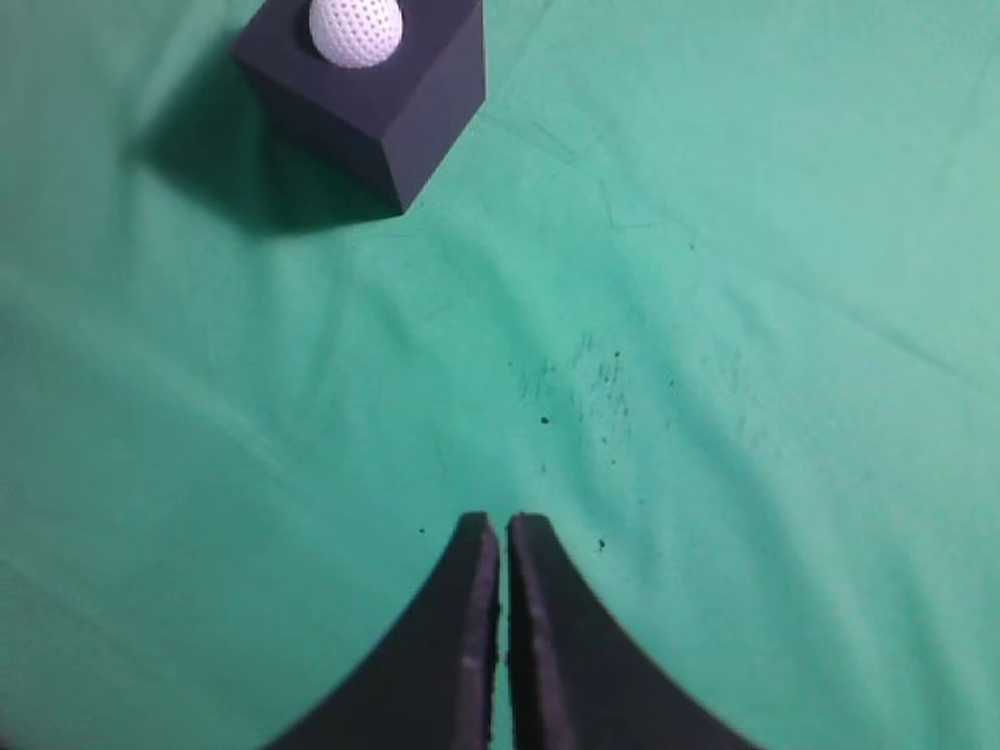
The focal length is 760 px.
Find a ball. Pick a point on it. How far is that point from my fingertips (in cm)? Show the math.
Where the fingertips would meet: at (496, 507), depth ≈ 12.1 cm
Ball: at (357, 30), depth ≈ 32.7 cm
Ahead = object depth − fingertip depth = 32.7 − 12.1 = 20.6 cm
Right of the fingertips ≈ -6.1 cm
Down from the fingertips ≈ -16.0 cm
Straight-line distance = √(ahead² + right² + down²) = √(20.6² + (-6.1)² + (-16.0)²) = 26.8 cm
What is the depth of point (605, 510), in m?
0.37
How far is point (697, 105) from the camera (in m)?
0.43
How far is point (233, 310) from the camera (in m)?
0.40
